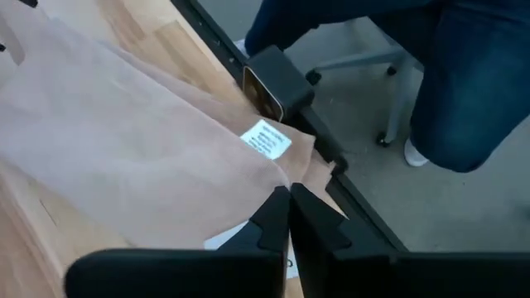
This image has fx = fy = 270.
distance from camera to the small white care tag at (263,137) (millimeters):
203
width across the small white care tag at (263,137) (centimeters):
2
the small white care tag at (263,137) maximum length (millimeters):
31
